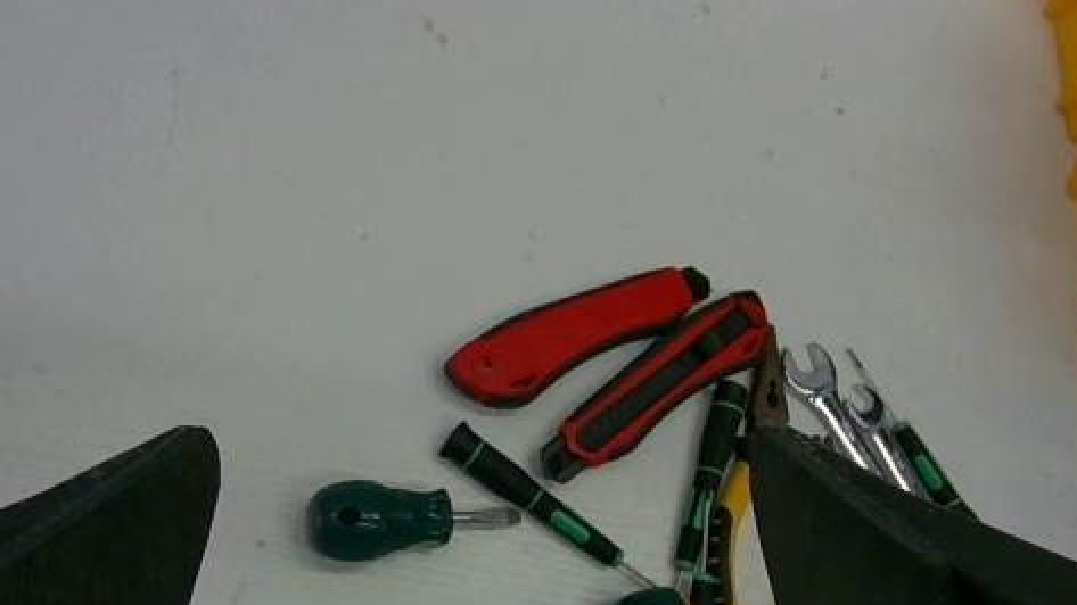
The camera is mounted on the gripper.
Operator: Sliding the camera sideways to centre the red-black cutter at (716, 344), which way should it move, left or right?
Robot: right
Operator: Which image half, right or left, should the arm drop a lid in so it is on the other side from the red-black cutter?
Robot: left
